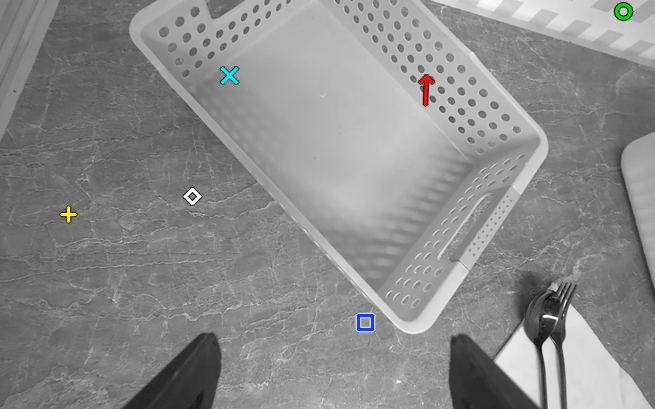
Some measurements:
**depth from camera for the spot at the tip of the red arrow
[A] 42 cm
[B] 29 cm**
B

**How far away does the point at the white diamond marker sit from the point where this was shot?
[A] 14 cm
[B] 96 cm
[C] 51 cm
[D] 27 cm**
D

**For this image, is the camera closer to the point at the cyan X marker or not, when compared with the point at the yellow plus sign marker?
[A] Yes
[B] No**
B

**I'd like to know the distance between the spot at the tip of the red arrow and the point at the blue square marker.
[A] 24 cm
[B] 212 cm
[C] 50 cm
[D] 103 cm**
A

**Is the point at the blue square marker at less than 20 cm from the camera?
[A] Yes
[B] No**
B

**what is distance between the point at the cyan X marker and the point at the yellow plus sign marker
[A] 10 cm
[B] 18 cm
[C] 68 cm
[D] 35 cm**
B

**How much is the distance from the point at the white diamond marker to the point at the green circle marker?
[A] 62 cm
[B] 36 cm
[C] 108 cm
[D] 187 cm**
A

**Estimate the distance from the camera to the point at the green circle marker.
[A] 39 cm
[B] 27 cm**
A

